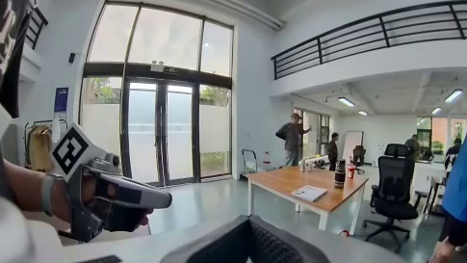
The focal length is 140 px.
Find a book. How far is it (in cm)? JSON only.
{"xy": [309, 193], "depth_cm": 105.2}
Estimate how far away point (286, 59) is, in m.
3.844
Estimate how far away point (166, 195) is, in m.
0.188
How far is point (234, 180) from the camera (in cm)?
378.1
